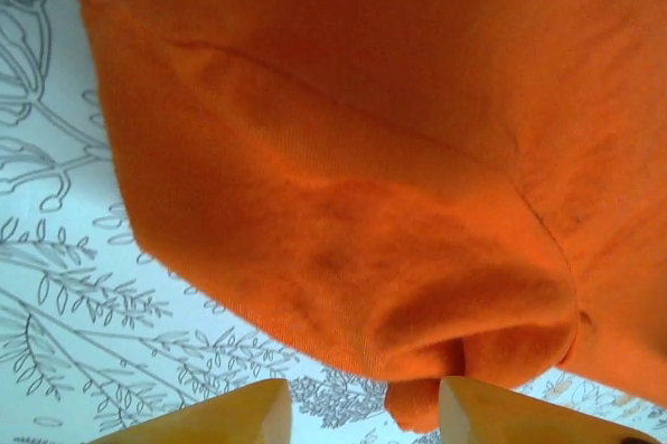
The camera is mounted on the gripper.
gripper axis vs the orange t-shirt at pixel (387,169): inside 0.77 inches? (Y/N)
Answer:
N.
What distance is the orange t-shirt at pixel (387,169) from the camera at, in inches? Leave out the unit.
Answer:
3.8
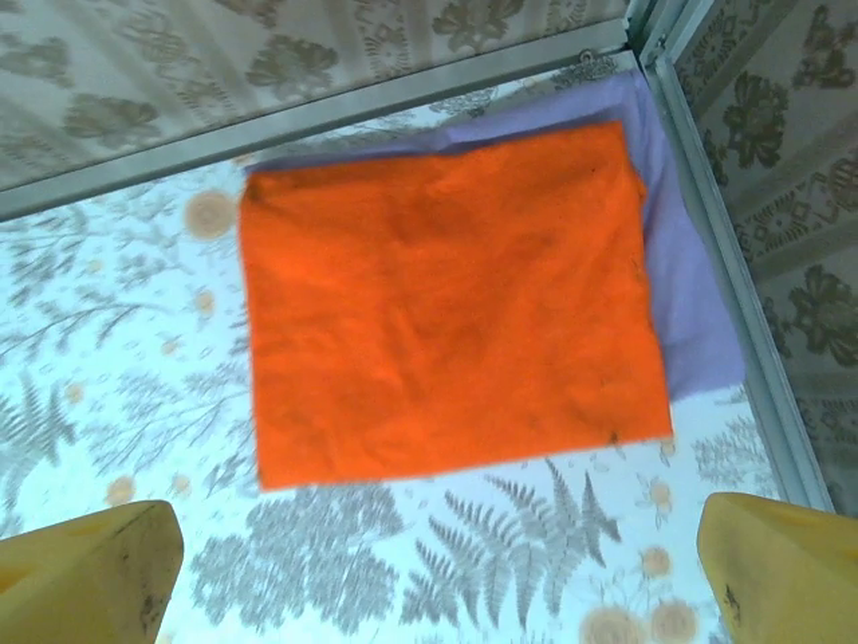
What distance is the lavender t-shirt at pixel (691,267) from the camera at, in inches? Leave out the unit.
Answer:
13.4
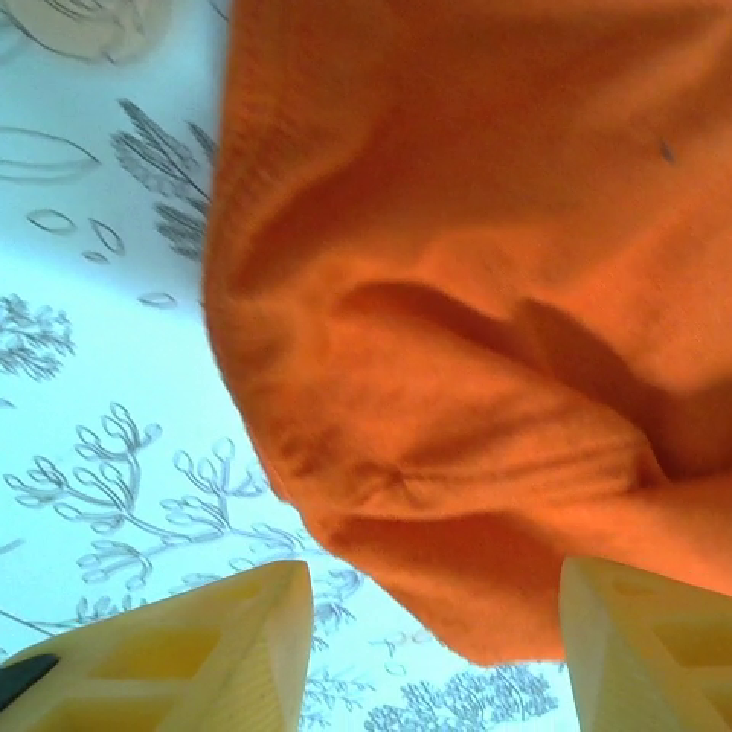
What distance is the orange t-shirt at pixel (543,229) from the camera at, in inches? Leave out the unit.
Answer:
4.2
